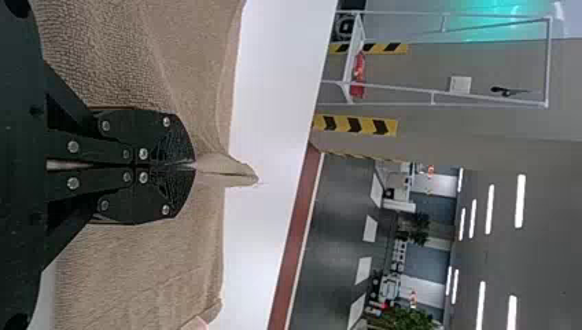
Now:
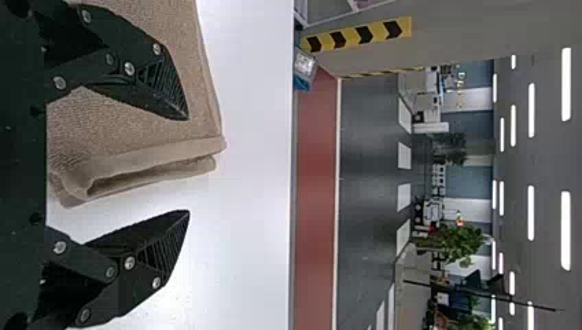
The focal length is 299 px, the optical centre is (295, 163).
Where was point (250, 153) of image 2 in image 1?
[240, 310]
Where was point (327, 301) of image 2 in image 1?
out of view
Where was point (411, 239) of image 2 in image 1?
[363, 315]
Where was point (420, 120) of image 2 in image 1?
[390, 196]
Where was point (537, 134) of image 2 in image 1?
[492, 232]
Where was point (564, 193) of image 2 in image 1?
[512, 297]
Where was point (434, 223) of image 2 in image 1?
[388, 301]
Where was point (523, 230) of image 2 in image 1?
[472, 325]
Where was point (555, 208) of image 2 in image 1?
[502, 310]
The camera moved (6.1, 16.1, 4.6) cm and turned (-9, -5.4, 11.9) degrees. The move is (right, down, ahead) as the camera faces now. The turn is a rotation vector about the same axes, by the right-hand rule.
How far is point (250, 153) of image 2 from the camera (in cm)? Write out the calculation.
In image 1: (240, 310)
Lens distortion: small
With the camera's turn undone = (240, 310) rotated by (9, 5.4, -11.9) degrees = (296, 259)
Shift in y = 259 - 153 = 106 px
Pixels from centre = 259 - 163 = 96 px
Depth = (focal length * move down - pixels from centre * move ahead) / shift = (299 * 16.1 - 96 * 4.6) / 106 = (4813.9 - 441.6) / 106 = 4372.3 / 106 = 41.2 cm
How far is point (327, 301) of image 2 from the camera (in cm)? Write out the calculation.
In image 1: out of view, so can't triangulate
Estimated depth: about 301.8 cm
